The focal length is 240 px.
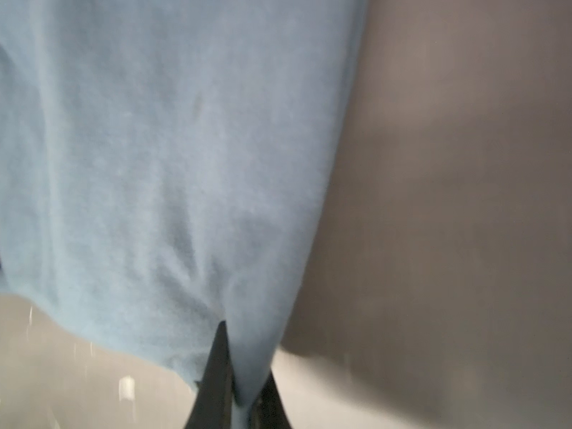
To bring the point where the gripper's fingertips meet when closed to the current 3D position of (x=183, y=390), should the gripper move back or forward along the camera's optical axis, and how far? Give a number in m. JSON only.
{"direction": "forward", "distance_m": 0.025}

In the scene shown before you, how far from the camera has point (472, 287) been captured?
3.41 inches

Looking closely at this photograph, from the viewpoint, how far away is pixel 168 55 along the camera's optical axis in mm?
79

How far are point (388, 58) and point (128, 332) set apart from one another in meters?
0.144

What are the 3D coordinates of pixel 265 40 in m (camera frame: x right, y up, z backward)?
(-0.007, 0.049, -0.072)

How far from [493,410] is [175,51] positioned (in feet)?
0.507

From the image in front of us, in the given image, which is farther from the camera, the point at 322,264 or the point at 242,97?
the point at 322,264

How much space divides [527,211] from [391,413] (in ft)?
0.263

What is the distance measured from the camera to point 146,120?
8.3 cm

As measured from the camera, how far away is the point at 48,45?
0.277ft

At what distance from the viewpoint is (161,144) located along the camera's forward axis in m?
0.083

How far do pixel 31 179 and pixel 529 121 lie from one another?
20.1cm

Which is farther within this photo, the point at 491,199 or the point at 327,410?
the point at 327,410

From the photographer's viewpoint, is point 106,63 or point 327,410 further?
point 327,410

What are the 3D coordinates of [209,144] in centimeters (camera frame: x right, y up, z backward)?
(-2.6, 2.2, -7.9)

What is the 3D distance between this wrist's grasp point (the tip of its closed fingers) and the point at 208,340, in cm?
2.1

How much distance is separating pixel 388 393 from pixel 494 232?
66 millimetres

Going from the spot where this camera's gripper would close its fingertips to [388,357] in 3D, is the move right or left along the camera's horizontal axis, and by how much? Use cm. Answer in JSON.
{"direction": "right", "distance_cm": 5.1}

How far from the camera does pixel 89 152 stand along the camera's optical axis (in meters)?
0.088

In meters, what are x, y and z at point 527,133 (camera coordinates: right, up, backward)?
(0.069, 0.022, -0.079)

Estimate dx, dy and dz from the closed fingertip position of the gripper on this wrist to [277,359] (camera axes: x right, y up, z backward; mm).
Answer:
(9, -10, -16)

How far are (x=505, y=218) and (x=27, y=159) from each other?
201 millimetres

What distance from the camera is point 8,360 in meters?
0.177

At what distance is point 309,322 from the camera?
103 mm

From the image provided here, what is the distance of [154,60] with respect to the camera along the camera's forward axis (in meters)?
0.080
